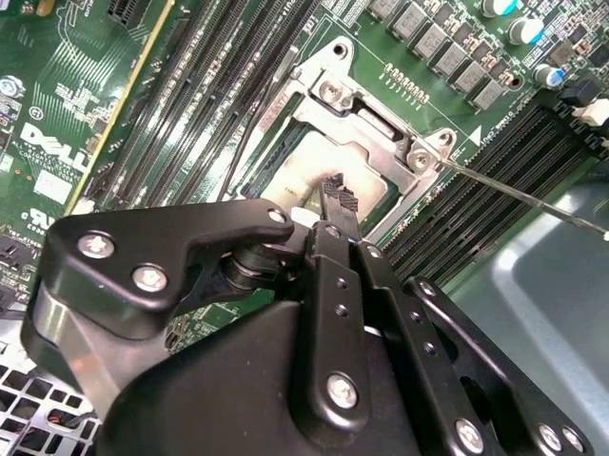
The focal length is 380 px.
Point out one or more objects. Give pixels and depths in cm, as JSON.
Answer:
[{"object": "thin locking lever", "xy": [514, 193], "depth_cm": 11.9}, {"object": "cpu", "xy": [290, 176], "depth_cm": 15.4}]

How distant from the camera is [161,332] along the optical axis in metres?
0.073

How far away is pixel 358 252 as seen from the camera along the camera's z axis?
128 mm

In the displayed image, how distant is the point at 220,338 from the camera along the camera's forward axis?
0.072m

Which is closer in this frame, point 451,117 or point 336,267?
point 336,267

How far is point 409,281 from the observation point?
122mm

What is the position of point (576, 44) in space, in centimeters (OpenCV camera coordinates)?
(10.1, -6.7, 13.8)

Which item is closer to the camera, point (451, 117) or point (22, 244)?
point (451, 117)

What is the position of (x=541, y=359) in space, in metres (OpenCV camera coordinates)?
(0.091, 0.051, 0.142)

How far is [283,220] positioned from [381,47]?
75mm

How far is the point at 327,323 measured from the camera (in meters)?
0.079

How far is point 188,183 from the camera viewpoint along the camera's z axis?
15.9 cm

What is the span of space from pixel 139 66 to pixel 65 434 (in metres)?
0.223

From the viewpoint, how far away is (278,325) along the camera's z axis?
0.083 m

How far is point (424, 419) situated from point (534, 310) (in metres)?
0.114

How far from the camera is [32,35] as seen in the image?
0.435 ft

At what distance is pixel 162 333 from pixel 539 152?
0.521 ft

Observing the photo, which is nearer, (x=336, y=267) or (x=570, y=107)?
(x=336, y=267)
